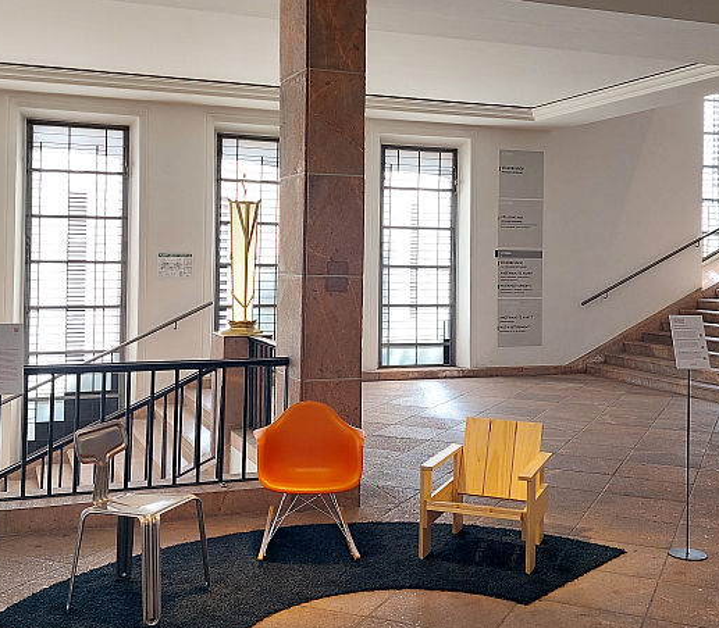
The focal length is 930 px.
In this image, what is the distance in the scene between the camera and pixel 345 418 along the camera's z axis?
5.02 meters

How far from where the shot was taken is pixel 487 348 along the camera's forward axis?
1090cm

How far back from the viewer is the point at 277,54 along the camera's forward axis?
7833 millimetres

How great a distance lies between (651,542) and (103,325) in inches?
260

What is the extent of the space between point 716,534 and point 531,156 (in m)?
7.06

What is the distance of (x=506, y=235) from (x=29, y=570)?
26.0 ft

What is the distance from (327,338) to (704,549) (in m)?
2.15

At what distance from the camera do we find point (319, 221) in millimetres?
4961

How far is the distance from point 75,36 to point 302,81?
309 cm

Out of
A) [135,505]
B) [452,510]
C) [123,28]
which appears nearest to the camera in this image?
[135,505]

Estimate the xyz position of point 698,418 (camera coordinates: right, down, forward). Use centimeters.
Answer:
(290, 90, 792)

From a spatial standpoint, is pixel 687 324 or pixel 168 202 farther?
pixel 168 202

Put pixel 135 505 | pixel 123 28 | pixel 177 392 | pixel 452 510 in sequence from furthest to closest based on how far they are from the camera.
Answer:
pixel 123 28, pixel 177 392, pixel 452 510, pixel 135 505

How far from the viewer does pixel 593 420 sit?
784 cm

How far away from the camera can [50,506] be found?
14.8 ft

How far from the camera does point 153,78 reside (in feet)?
28.5

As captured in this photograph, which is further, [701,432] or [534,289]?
[534,289]

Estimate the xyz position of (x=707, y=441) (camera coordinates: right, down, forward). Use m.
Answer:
(2.61, 0.96, 6.94)

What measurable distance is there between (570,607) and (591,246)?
27.0ft

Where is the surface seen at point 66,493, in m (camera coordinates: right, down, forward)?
(-1.50, 0.92, 4.70)

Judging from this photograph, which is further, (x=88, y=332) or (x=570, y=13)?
(x=88, y=332)

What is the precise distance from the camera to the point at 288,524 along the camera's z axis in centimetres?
475

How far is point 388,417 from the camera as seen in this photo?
26.0 ft
